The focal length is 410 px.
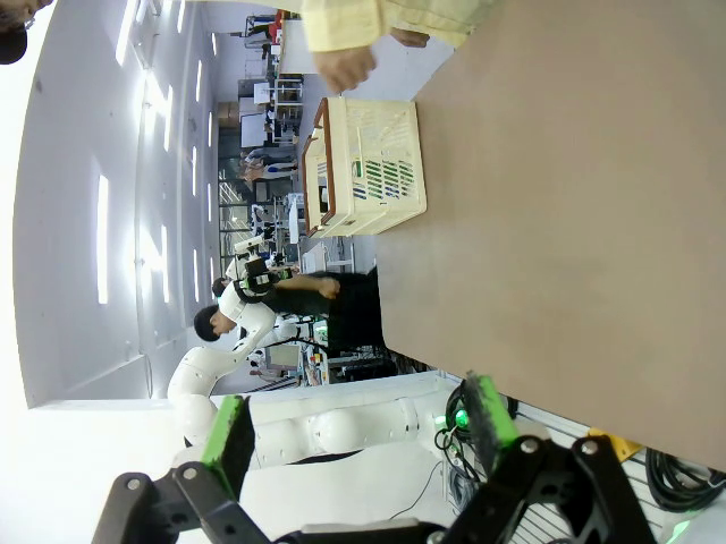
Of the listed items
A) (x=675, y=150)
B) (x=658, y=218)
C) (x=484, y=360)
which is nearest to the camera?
(x=675, y=150)

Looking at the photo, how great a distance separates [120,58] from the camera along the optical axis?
2953 millimetres

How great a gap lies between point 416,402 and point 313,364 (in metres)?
2.26

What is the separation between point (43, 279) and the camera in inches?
81.01

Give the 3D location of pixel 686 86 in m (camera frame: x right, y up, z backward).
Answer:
(0.295, 0.176, -0.255)

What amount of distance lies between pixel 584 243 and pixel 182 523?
46.7cm

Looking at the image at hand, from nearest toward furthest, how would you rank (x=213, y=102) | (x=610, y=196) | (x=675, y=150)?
(x=675, y=150) → (x=610, y=196) → (x=213, y=102)

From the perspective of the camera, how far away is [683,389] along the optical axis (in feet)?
0.96

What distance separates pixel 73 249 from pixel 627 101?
124.80 inches

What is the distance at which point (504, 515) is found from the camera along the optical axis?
8.5 centimetres

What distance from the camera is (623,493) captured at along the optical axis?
3.28 inches

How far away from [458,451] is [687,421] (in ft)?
2.37

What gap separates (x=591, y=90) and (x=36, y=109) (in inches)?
113.83

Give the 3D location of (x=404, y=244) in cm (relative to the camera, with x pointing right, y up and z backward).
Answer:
(10.1, 8.6, -97.7)

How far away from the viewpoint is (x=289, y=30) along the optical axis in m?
4.17

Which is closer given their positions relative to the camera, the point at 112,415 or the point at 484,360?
the point at 484,360

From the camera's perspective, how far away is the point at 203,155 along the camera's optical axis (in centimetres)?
508.6

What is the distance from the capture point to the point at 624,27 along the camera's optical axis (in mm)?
304

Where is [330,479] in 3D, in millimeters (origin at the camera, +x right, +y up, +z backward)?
(-106, -671, -1254)

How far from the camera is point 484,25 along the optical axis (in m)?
0.55

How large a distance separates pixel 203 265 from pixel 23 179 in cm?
334.0

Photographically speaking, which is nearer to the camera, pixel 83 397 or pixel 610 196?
pixel 610 196

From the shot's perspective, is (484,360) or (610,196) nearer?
(610,196)
